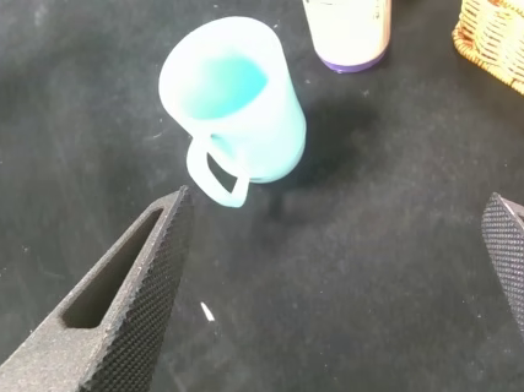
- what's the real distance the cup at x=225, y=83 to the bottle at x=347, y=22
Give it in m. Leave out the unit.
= 0.100
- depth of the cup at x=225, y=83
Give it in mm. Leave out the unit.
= 262
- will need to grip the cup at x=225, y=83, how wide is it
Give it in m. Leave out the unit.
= 0.072
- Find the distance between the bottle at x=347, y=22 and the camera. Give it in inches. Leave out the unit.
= 11.1
